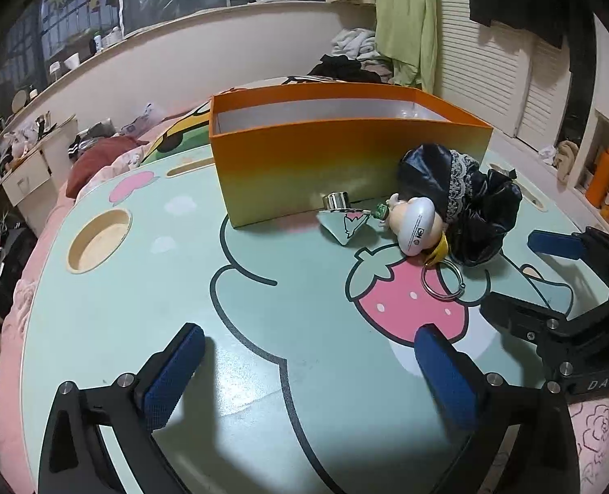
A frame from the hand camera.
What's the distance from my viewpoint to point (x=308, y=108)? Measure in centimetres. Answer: 23.9
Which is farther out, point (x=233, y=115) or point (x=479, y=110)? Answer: point (x=479, y=110)
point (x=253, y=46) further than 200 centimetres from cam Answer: No
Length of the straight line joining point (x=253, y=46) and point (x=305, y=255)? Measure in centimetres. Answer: 142.1
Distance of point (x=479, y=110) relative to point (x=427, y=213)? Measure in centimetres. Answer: 108.7
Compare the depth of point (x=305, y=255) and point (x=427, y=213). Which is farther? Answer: point (x=305, y=255)
